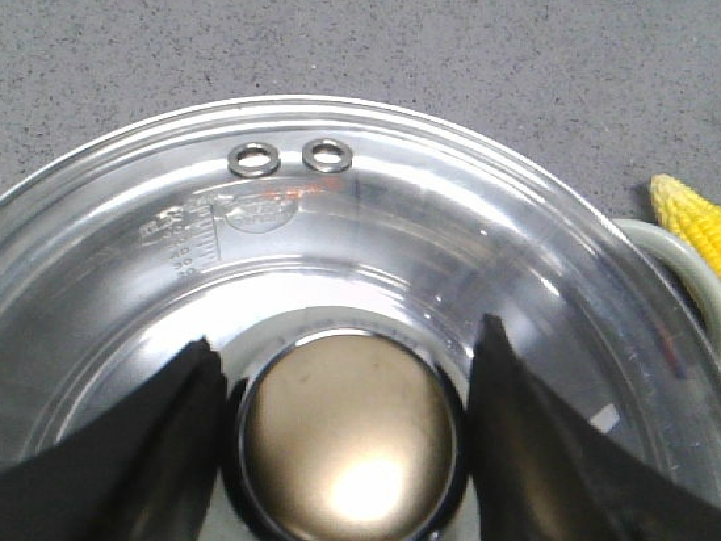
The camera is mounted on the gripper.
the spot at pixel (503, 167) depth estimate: 214 millimetres
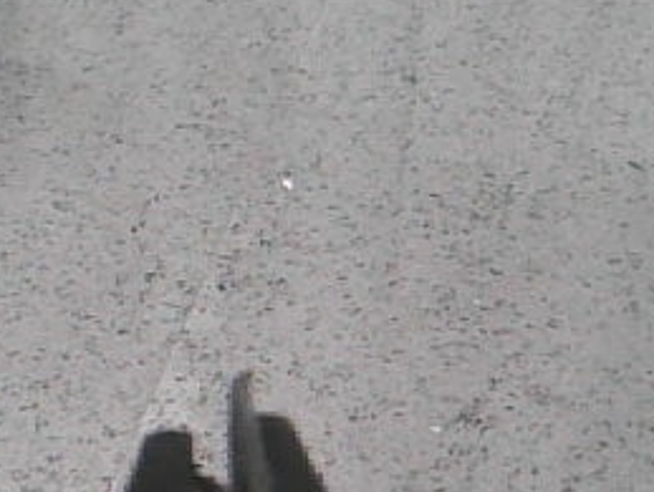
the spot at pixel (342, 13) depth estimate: 499 millimetres
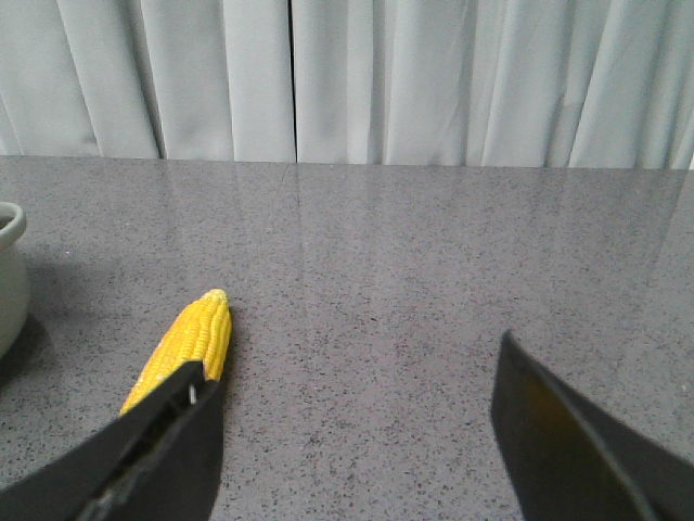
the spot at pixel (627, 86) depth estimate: 693 millimetres
